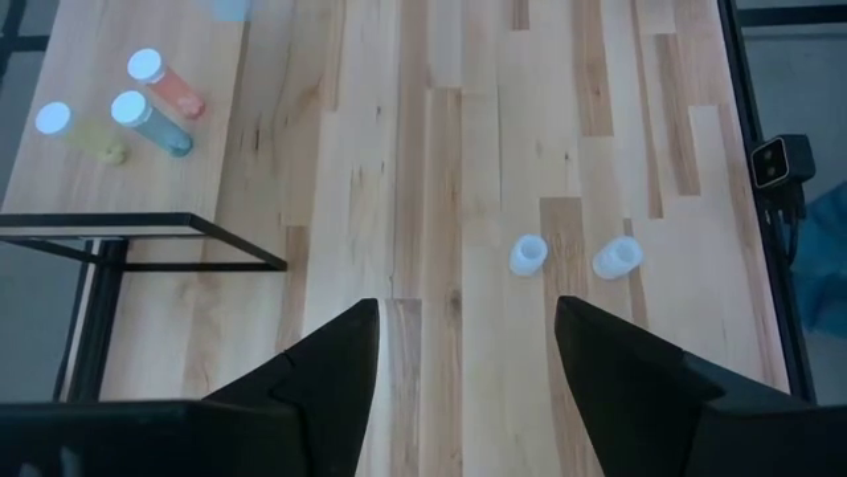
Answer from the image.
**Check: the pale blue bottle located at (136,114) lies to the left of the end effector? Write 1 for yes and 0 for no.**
1

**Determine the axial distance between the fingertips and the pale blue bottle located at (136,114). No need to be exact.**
Approx. 23 cm.

